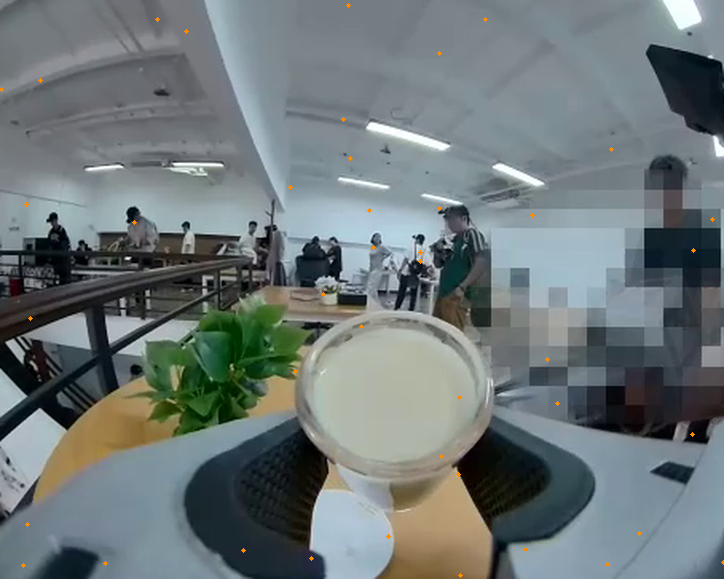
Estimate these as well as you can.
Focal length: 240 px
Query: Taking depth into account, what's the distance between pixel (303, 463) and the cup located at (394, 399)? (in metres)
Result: 0.04 meters
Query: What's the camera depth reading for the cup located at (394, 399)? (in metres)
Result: 0.06 meters
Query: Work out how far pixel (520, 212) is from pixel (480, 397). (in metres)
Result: 6.24 meters
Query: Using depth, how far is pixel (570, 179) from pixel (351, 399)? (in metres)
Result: 6.08 meters
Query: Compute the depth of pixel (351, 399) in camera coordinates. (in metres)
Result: 0.07 meters
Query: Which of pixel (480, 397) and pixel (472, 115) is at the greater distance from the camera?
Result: pixel (472, 115)
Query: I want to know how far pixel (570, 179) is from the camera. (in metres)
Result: 3.68 meters
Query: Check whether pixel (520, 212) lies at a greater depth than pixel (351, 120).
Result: yes
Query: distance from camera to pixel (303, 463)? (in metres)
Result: 0.07 meters
